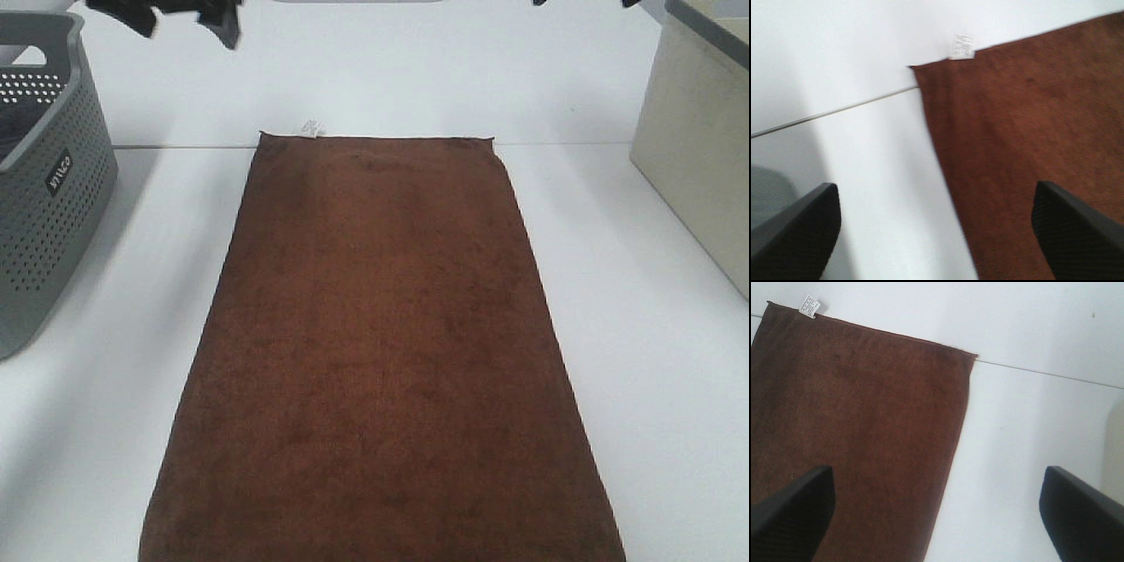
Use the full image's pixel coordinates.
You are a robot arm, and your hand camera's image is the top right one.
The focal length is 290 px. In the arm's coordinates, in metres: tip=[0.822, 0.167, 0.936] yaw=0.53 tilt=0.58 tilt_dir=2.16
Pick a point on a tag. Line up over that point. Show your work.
Tag: pixel (962, 47)
Going straight down, the gripper lands at: (938, 195)
Error right in the image ≈ 0.028 m
Error up in the image ≈ 0.181 m
Image right, in the arm's axes = (cos(yaw), sin(yaw)) = (cos(0.53), sin(0.53)) = (0.863, 0.506)
Image up, in the arm's axes = (-sin(yaw), cos(yaw)) = (-0.506, 0.863)
Move = error right × image right + error up × image up = 0.028 × (0.863, 0.506) + 0.181 × (-0.506, 0.863) = (-0.067, 0.170) m
New position = tip + move = (0.822, 0.167) + (-0.067, 0.170) = (0.755, 0.337) m
Distance to move = √((-0.067)² + 0.170²) = 0.183 m
Already lined up (within 0.02 m)? 0.183 ≥ 0.02, so no
